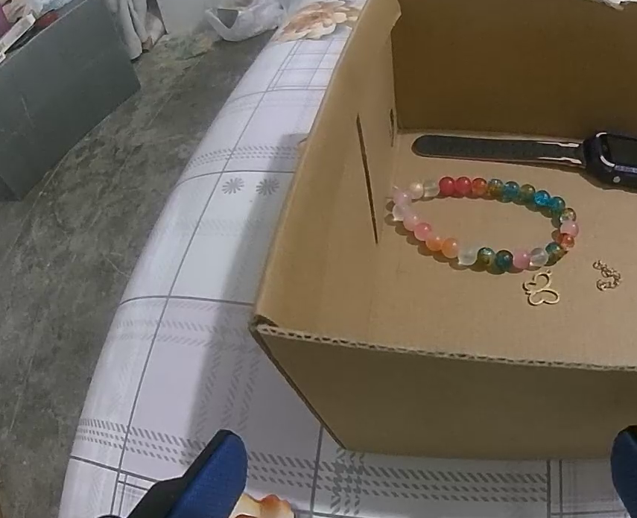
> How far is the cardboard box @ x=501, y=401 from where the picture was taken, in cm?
10.0 centimetres
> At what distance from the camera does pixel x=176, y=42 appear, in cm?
160.4 centimetres
